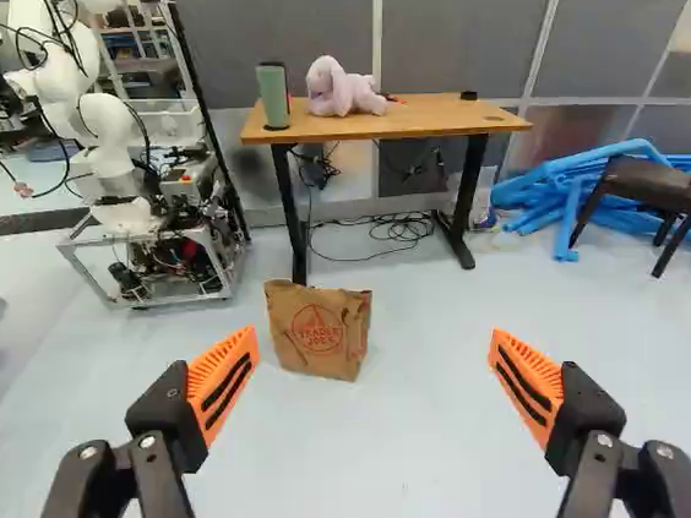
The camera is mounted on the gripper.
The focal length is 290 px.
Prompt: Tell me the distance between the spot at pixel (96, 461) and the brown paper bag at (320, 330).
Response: 93.3cm

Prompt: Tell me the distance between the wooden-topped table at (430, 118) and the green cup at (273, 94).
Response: 58.1cm

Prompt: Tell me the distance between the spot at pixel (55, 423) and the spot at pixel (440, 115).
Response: 172.4cm

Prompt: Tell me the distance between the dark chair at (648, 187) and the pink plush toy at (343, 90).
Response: 144.6cm

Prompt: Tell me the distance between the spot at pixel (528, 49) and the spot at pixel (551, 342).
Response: 145.8cm

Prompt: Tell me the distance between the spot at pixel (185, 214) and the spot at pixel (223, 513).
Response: 99.7cm

